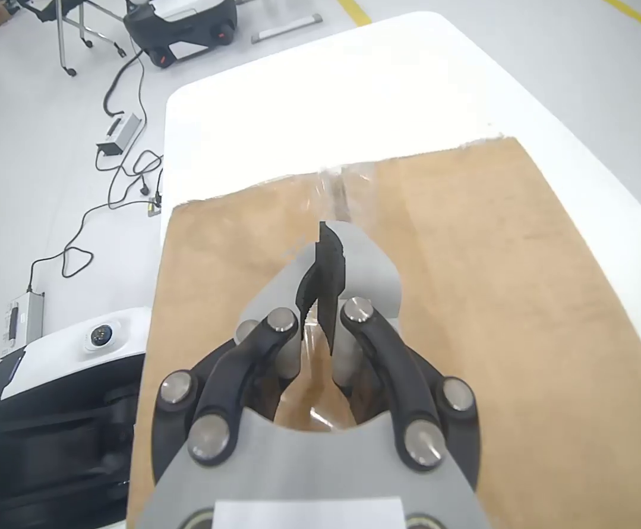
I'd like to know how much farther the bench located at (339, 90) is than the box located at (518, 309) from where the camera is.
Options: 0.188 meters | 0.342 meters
0.342 meters
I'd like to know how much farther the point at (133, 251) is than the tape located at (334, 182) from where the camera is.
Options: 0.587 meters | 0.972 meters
0.972 meters
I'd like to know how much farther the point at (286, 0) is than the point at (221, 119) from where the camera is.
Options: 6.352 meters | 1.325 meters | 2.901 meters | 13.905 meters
1.325 meters
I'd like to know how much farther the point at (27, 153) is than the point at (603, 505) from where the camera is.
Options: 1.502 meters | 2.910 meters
1.502 meters
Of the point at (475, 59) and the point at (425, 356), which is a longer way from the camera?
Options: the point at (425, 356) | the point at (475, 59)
the point at (475, 59)
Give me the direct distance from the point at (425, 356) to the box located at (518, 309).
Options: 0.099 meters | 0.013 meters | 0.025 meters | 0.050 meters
0.050 meters
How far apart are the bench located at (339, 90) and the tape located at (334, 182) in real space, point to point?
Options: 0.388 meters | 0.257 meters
0.388 meters
